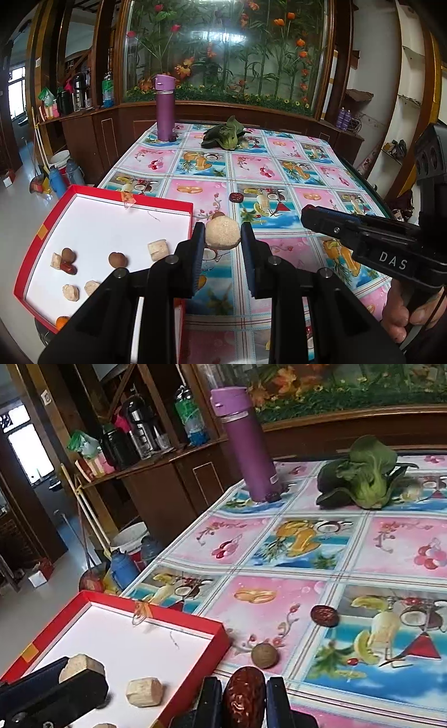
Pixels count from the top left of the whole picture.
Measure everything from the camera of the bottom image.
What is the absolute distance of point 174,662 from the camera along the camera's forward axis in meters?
0.32

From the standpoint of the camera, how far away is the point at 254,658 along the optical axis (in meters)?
0.28

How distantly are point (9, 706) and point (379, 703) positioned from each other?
0.803 feet

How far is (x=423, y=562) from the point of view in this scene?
312mm

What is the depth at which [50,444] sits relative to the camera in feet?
6.79

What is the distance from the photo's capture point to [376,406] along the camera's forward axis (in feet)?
3.75

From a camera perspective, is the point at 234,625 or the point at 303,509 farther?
the point at 303,509

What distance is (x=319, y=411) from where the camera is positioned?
1.27 meters

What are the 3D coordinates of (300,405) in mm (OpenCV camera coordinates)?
(320, -620, 1307)

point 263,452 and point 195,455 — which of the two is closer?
point 263,452

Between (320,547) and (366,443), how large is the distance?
0.17 metres

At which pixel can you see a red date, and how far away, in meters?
[242,703], 0.105 meters

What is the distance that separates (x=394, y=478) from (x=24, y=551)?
412.9cm

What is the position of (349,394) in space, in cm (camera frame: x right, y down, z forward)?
(50.5, -65.1, 119.7)

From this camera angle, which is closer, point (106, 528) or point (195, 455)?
point (195, 455)

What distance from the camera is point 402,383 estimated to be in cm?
105.5

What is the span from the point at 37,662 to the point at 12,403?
19.651 ft

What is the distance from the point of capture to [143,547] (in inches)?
70.01
